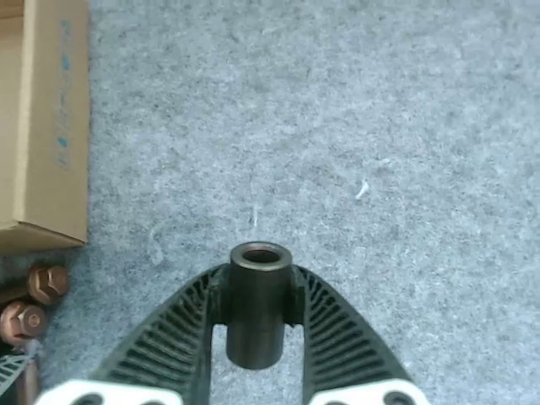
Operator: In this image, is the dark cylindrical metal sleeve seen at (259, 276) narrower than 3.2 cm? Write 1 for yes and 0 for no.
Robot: 1
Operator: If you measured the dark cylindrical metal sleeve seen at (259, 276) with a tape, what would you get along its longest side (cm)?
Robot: 4.0 cm
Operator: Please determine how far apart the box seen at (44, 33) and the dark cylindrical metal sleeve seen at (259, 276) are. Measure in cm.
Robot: 16.6 cm
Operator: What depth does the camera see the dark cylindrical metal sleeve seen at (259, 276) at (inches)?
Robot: 4.3 in
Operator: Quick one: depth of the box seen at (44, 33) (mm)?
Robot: 182 mm
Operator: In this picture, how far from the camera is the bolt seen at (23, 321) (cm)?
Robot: 17.0 cm
